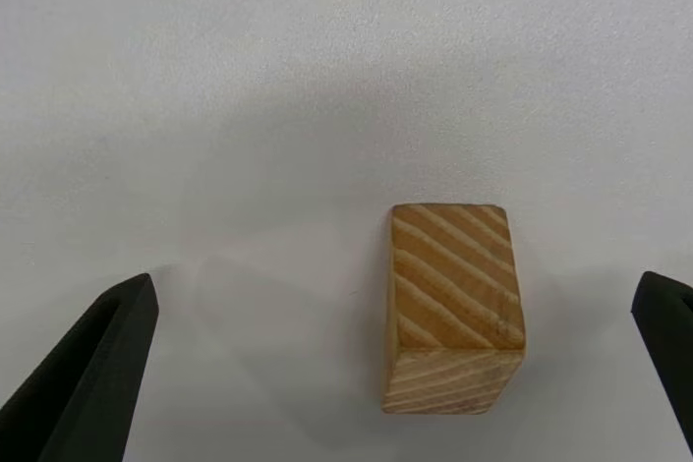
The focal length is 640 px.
I'm curious how long the rectangular block is. Round it.

I'd say 0.05m.

I want to know how far the rectangular block is from the camera. Round it.

Around 0.12m.

Would a 0.04m slot accommodate the rectangular block widthwise?

Yes

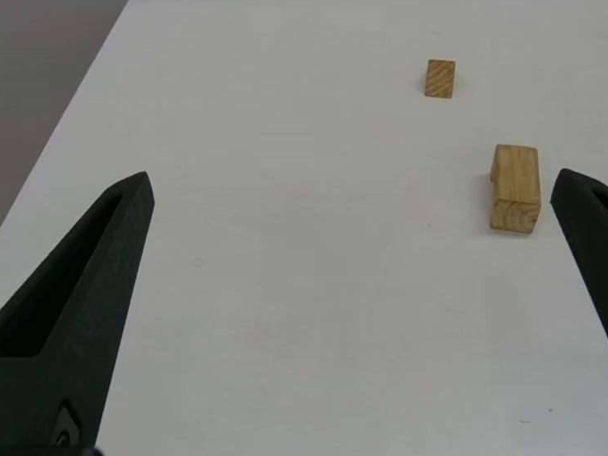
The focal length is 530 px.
I want to know how far the block at (x=513, y=173) is from the camera. Round it.

Around 0.38m.

Would a 0.07m slot accommodate the block at (x=513, y=173) widthwise?

Yes

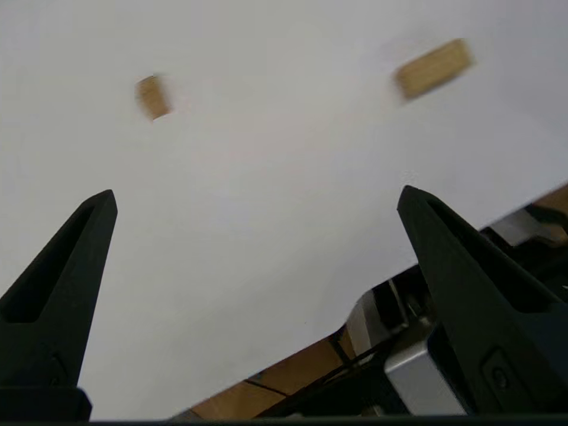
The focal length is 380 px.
I want to know how far the rectangular block at (x=438, y=67) is from the camera. Round it.

Around 0.36m.

